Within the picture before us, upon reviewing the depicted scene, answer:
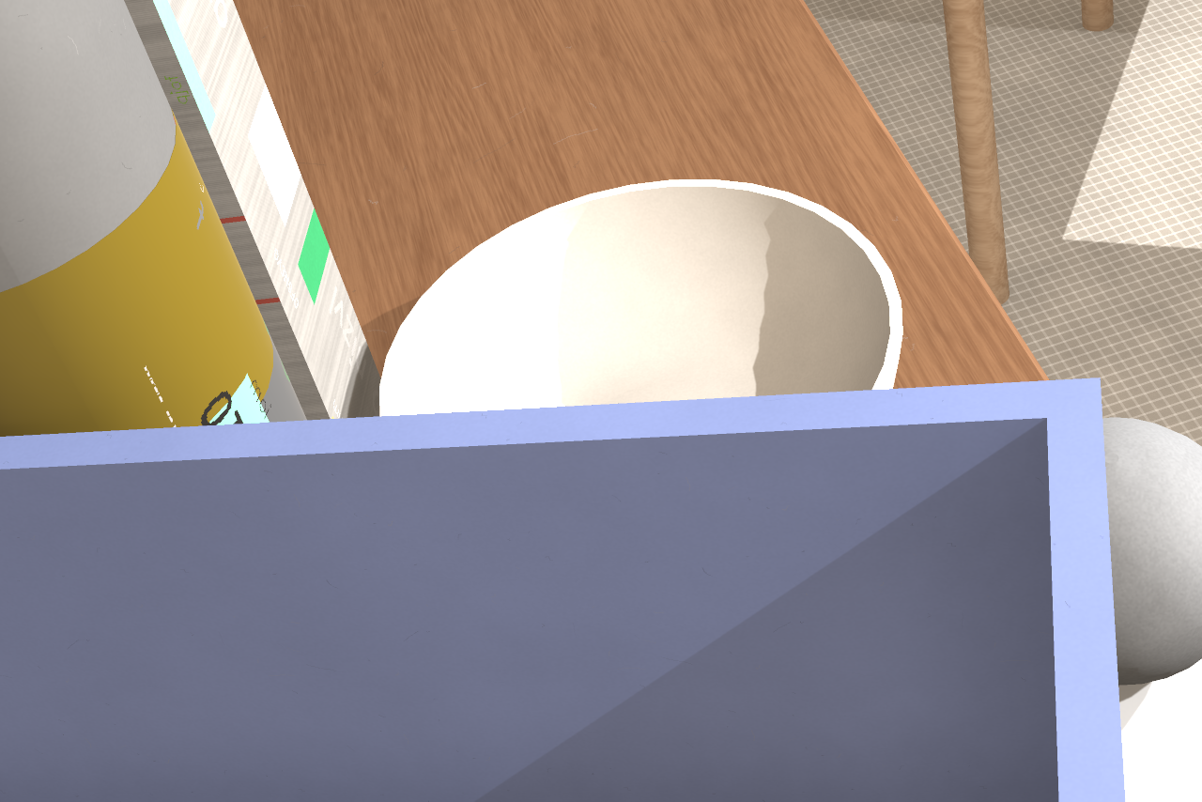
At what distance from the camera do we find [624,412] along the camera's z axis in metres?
0.34

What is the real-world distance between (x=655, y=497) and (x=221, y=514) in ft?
0.28

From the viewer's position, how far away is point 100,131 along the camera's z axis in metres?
0.36

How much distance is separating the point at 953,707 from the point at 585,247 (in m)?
0.20

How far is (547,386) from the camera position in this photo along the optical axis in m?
0.52

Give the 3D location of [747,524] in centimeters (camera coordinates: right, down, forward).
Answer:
(2.6, 2.2, 35.1)

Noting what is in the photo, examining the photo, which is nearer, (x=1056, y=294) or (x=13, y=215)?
(x=13, y=215)

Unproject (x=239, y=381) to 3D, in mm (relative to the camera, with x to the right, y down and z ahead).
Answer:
(-75, -4, 406)

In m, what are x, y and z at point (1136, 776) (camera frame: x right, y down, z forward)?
(0.112, 0.079, 0.409)

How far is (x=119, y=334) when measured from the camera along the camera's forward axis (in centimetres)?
37.5

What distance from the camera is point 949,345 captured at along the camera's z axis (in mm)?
518

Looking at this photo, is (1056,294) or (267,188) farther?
(1056,294)

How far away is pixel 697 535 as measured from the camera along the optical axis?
0.35m

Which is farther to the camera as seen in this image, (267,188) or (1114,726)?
(267,188)

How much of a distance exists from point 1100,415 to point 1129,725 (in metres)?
0.12

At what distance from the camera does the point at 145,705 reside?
0.42 metres

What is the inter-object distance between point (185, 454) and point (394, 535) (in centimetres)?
4.1

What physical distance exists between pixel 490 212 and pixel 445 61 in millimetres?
92

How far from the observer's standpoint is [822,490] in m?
0.34

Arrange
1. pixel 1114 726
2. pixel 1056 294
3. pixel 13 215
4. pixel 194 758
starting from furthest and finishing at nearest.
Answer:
pixel 1056 294
pixel 194 758
pixel 13 215
pixel 1114 726

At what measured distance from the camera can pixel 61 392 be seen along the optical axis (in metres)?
0.38

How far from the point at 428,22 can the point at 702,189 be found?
20.9 centimetres

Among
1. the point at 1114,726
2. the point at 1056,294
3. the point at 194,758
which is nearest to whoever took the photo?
the point at 1114,726
